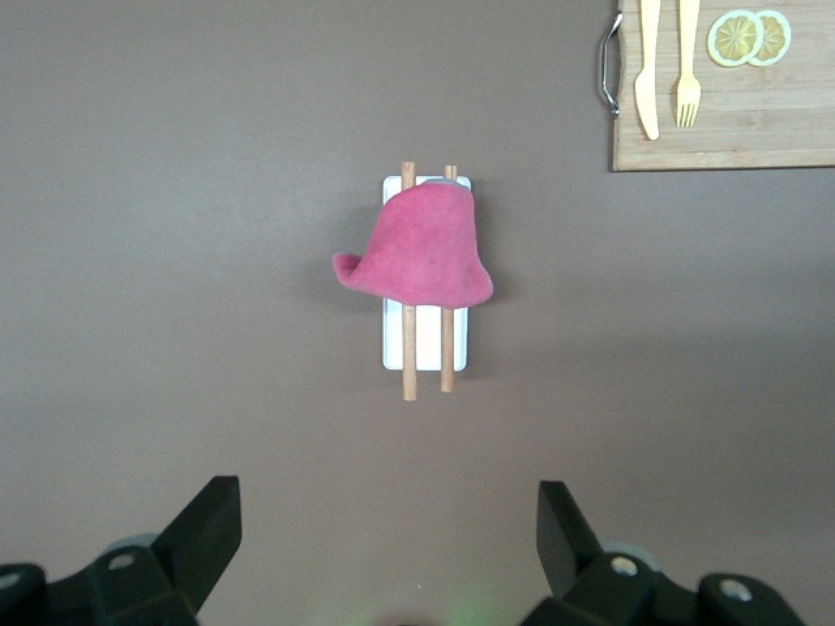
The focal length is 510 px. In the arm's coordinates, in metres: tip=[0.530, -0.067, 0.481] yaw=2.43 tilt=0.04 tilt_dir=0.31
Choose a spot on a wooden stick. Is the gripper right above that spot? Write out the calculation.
Wooden stick: pixel (407, 170)
Where the gripper would land: (418, 336)
Offset right in the picture ~ -0.007 m
Offset up in the picture ~ 0.168 m
Picture right, in the arm's axes = (cos(yaw), sin(yaw)) = (cos(2.43), sin(2.43)) = (-0.757, 0.653)
Picture up, in the arm's axes = (-sin(yaw), cos(yaw)) = (-0.653, -0.757)
Move = offset right * picture right + offset up * picture up = -0.007 * (-0.757, 0.653) + 0.168 * (-0.653, -0.757) = (-0.104, -0.132) m
Goal = tip + move = (0.530, -0.067) + (-0.104, -0.132) = (0.426, -0.199) m
Distance to move = sqrt((-0.104)**2 + (-0.132)**2) = 0.168 m
Lined up (within 0.02 m)? 0.168 >= 0.02, so no
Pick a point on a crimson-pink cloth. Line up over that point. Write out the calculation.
Crimson-pink cloth: pixel (422, 260)
Where the gripper would land: (418, 336)
Offset right in the picture ~ 0.005 m
Offset up in the picture ~ 0.078 m
Picture right, in the arm's axes = (cos(yaw), sin(yaw)) = (cos(2.43), sin(2.43)) = (-0.757, 0.653)
Picture up, in the arm's axes = (-sin(yaw), cos(yaw)) = (-0.653, -0.757)
Move = offset right * picture right + offset up * picture up = 0.005 * (-0.757, 0.653) + 0.078 * (-0.653, -0.757) = (-0.055, -0.056) m
Goal = tip + move = (0.530, -0.067) + (-0.055, -0.056) = (0.475, -0.123) m
Distance to move = sqrt((-0.055)**2 + (-0.056)**2) = 0.078 m
Lined up before the move (within 0.02 m)? 0.078 >= 0.02, so no
